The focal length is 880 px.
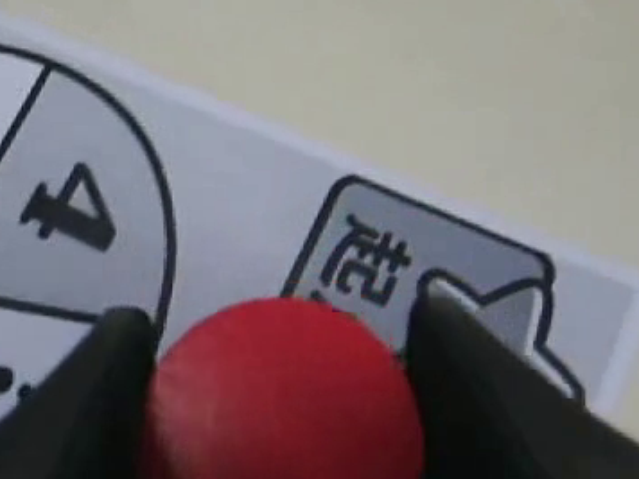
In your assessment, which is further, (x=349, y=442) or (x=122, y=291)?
(x=122, y=291)

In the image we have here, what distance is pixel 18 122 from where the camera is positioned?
198mm

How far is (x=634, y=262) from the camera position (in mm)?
184

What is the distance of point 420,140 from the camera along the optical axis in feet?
0.629

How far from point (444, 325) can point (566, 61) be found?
0.352ft

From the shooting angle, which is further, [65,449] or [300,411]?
[300,411]

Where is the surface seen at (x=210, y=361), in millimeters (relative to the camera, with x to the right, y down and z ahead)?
(-13, 14, 105)

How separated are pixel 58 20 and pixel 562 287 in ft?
0.420

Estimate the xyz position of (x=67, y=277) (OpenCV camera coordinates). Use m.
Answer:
(-0.055, 0.008, 0.189)

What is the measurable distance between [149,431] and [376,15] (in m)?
0.125

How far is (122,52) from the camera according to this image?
0.660 ft

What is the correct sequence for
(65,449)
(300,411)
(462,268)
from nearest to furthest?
(65,449) → (300,411) → (462,268)

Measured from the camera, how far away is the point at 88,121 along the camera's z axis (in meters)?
0.198

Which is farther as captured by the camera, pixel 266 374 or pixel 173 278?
pixel 173 278

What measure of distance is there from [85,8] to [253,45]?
0.140 feet

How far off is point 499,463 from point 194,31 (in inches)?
5.68

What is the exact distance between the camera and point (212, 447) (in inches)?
3.98

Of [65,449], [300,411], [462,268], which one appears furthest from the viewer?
[462,268]

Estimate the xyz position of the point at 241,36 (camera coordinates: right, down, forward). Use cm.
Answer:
(-1.8, -4.7, 20.0)

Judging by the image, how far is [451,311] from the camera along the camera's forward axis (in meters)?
0.114

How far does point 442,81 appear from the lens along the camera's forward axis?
7.68 inches

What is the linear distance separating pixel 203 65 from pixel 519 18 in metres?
0.071

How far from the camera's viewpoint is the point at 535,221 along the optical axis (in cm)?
18.6
